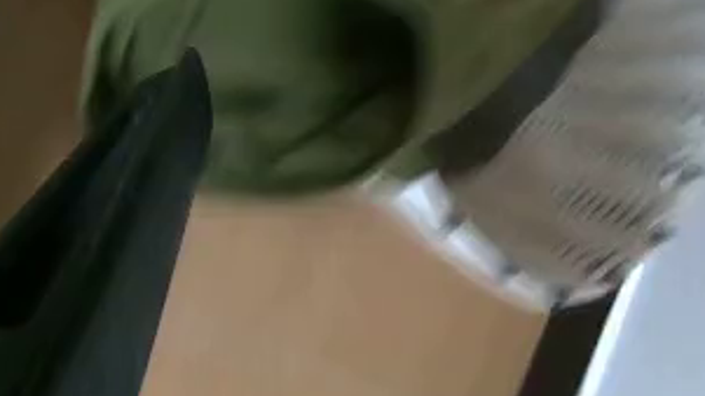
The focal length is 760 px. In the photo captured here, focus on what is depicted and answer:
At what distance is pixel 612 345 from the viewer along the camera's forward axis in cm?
80.4

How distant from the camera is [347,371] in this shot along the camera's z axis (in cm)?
76.8

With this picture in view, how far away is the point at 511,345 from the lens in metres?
0.83

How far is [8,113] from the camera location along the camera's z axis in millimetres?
641

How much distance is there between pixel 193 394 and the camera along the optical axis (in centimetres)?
71.9

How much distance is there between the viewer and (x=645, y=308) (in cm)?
79.5

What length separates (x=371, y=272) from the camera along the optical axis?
0.76 m

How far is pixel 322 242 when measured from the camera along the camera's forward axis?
2.415 feet

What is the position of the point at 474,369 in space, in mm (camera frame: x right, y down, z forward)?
(131, 179, 819)

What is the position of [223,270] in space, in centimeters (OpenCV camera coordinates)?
(-11.1, 6.3, 70.9)

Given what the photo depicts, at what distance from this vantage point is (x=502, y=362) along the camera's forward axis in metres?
0.83

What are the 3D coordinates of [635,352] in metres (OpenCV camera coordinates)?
(0.295, 0.160, 0.785)
